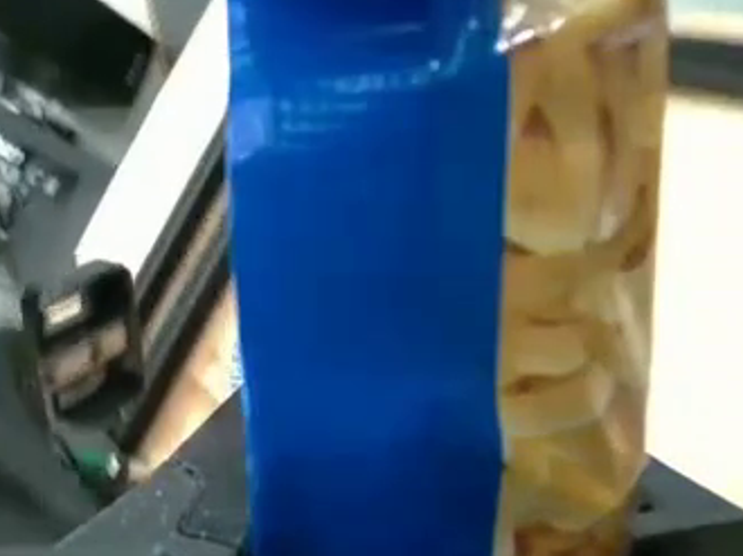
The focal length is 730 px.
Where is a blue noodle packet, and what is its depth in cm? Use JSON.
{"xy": [453, 41], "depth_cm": 5.3}
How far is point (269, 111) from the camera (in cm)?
5.5
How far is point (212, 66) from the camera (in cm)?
57.2
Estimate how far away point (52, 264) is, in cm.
183.4
